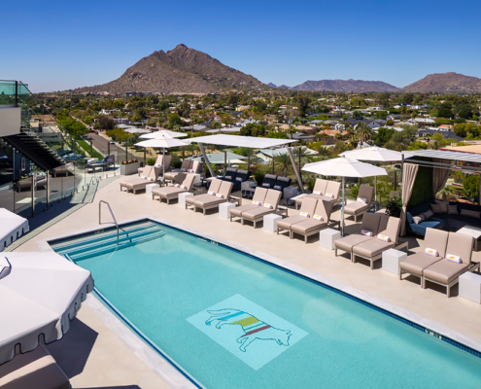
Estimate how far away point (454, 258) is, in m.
6.473
